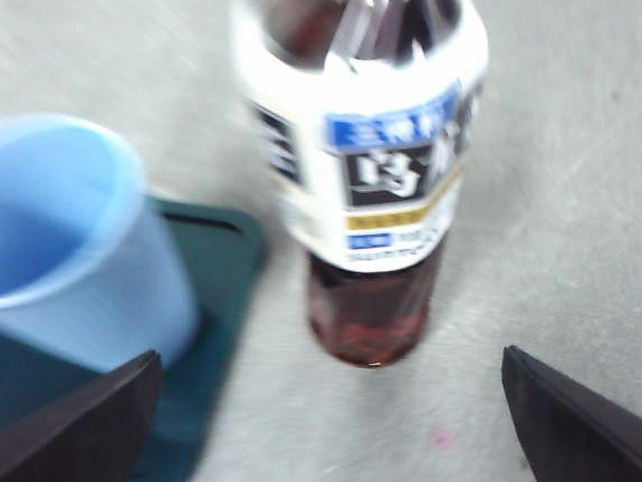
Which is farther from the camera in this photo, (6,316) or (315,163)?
(6,316)

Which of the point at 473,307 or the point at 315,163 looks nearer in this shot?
the point at 315,163

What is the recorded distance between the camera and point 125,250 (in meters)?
0.178

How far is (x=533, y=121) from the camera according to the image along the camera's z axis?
1.080ft

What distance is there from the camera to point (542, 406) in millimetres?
100

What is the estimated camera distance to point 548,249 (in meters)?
0.279

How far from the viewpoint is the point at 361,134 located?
0.115 meters

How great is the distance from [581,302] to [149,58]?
1.126 feet

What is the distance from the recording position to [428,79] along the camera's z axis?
4.27 inches

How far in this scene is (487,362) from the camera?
24.9 cm

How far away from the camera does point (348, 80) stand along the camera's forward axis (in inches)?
4.22

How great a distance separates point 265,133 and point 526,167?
0.226m

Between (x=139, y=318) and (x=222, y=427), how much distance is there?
73 mm

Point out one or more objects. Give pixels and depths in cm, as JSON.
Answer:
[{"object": "dark tea bottle", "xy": [369, 167], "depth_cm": 12.4}]

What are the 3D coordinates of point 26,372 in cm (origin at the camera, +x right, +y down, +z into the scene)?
(-15.0, 6.7, 26.1)

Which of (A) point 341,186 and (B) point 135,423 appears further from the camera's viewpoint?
(A) point 341,186

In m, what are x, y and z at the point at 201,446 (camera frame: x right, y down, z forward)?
(-0.055, 0.095, 0.234)

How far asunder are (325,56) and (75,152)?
14.2cm
